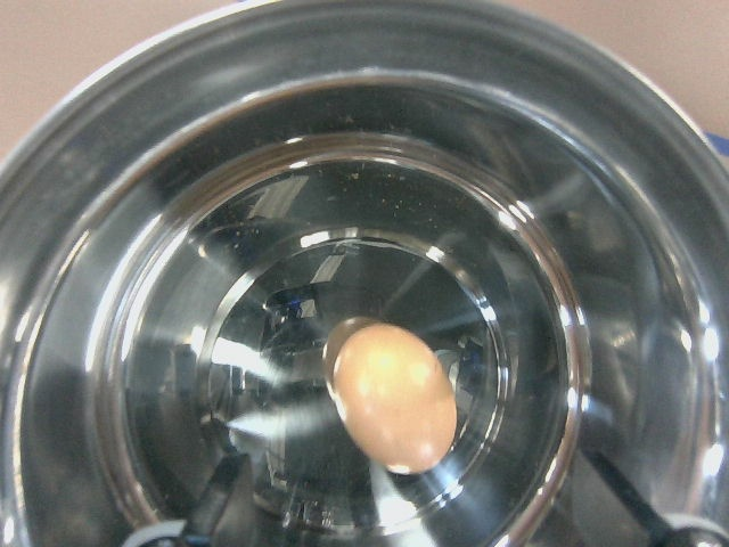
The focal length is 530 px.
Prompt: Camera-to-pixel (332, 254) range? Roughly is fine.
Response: Depth: 9 inches.

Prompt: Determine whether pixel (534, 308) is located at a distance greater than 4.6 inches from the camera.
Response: yes

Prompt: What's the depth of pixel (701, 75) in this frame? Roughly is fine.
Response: Maybe 11 inches.

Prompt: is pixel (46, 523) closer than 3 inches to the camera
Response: no

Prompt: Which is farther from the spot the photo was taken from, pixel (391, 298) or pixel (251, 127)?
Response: Probably pixel (391, 298).

